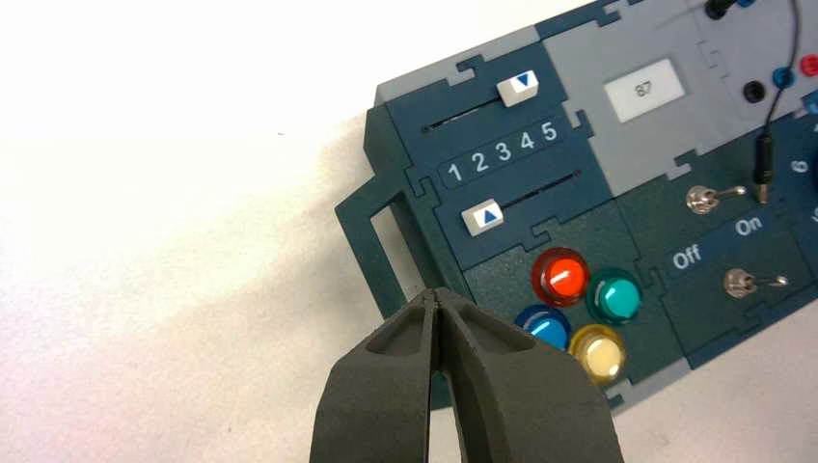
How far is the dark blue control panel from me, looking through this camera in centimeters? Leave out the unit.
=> 23.6
